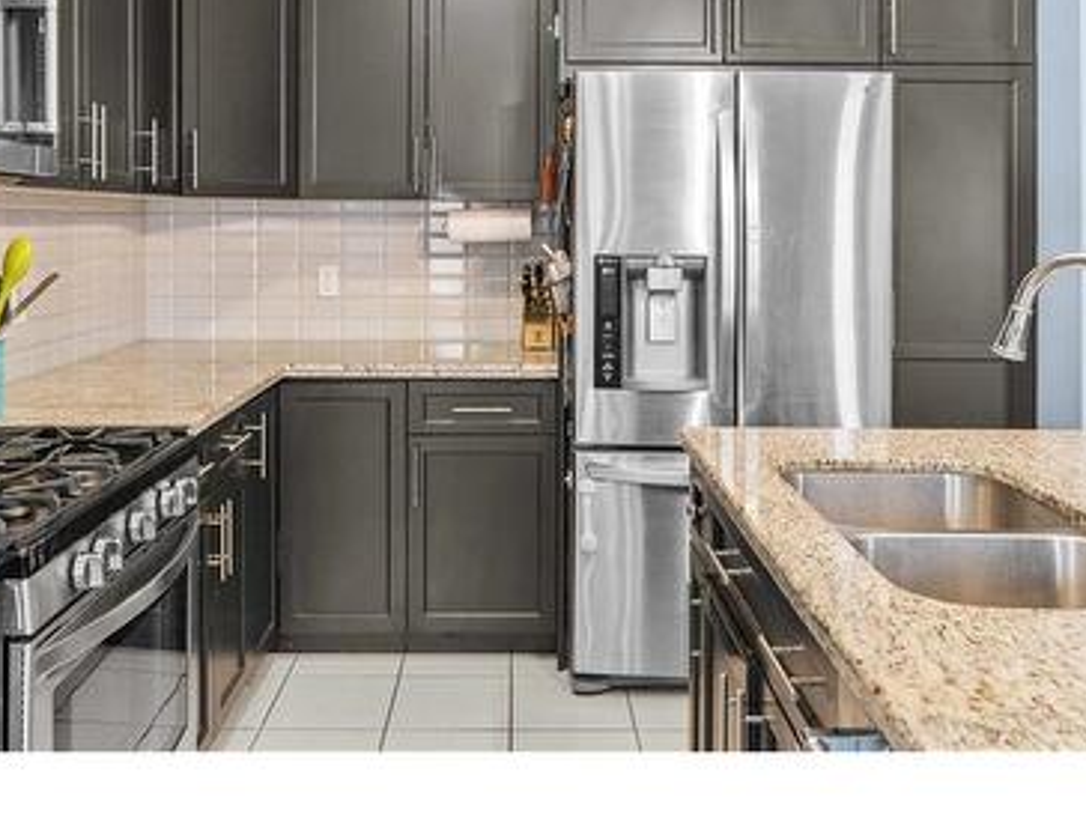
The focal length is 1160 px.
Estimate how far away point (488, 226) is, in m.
3.805
